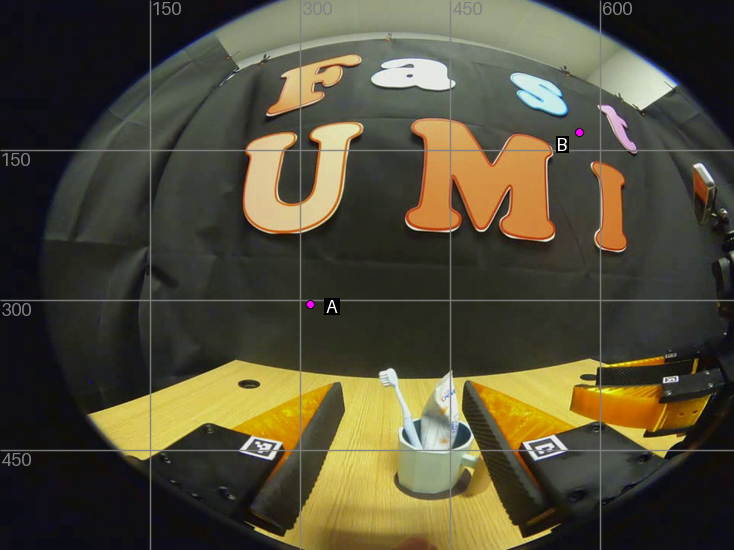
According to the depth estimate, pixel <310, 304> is 0.57m from the camera.
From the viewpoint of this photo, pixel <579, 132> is 0.43m away.
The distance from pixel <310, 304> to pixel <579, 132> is 1.04m.
